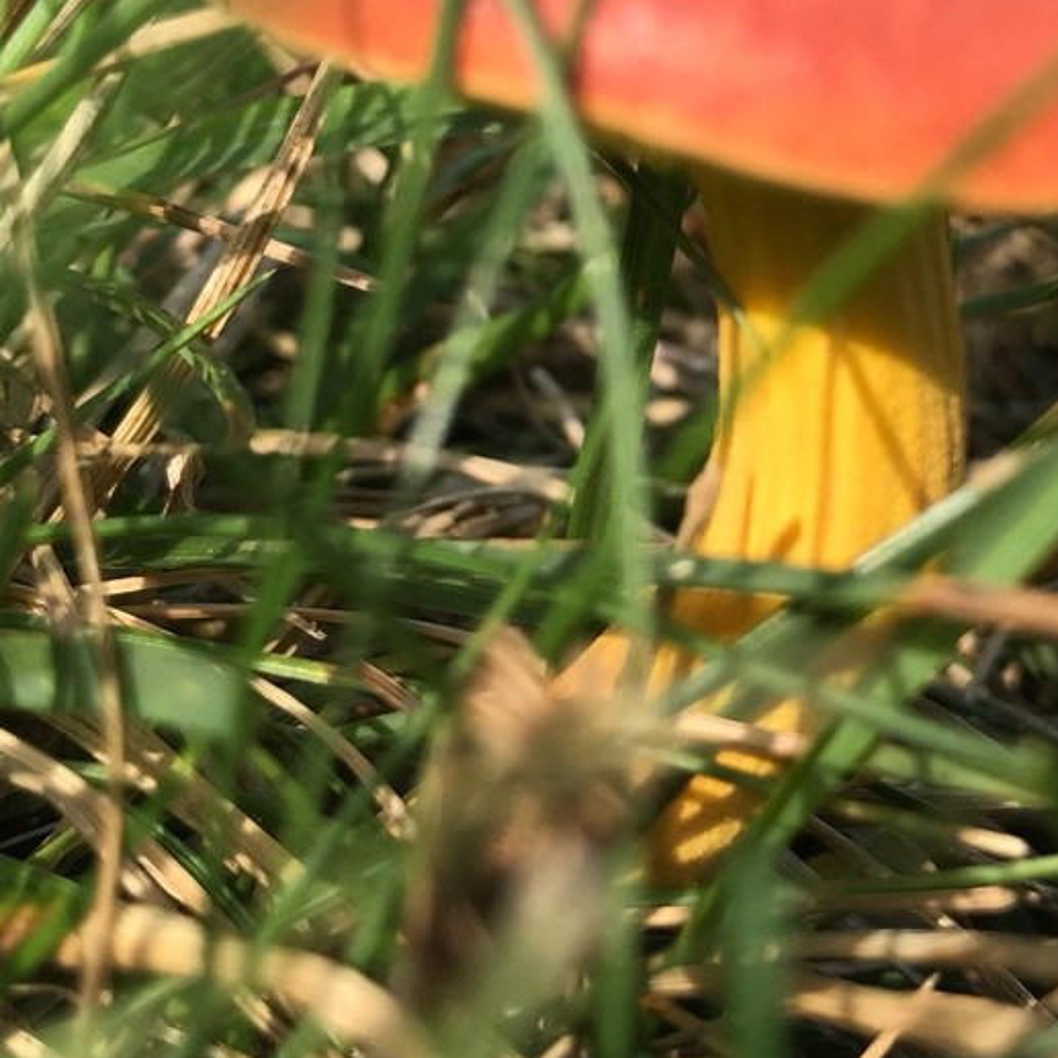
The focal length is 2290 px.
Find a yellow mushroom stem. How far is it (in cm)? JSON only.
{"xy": [801, 449], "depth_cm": 11.7}
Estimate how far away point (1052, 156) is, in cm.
8.6
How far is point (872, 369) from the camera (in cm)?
11.7
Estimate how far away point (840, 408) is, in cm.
11.7
